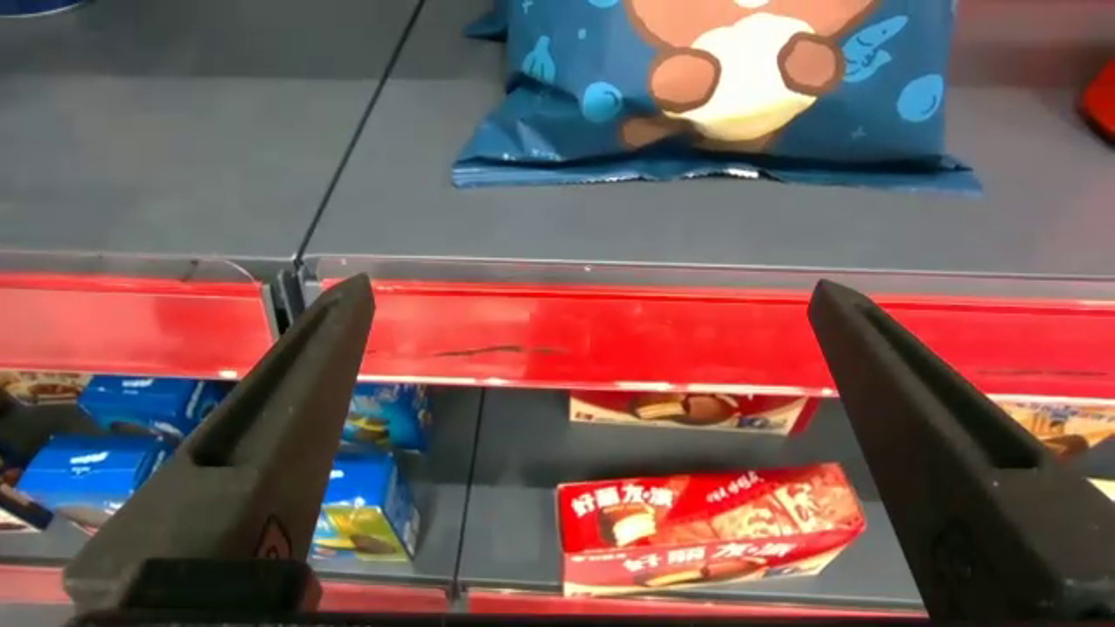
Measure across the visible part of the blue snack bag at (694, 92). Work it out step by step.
Physical size ≈ 16.4 cm
Edges: (508, 91), (944, 95)
Size in pixels = √((944 − 508)² + (95 − 91)²) = 436 px
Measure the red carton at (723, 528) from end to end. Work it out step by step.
Physical size ≈ 24.7 cm
Edges: (561, 541), (863, 517)
Size in pixels = √((863 − 561)² + (541 − 517)²) = 303 px
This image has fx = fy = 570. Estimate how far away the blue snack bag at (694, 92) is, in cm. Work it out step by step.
Depth = focal length × physical size / size in pixels = 570 × 16.4 / 436 = 21.4 cm
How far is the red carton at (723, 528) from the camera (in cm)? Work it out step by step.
Depth = focal length × physical size / size in pixels = 570 × 24.7 / 303 = 46.5 cm
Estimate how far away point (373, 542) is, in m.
0.501
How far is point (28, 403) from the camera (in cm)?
62.2
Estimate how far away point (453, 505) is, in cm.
57.4
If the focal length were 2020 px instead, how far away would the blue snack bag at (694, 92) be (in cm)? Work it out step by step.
Depth = focal length × physical size / size in pixels = 2020 × 16.4 / 436 = 76.0 cm
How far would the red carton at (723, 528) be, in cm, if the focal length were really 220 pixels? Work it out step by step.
Depth = focal length × physical size / size in pixels = 220 × 24.7 / 303 = 17.9 cm
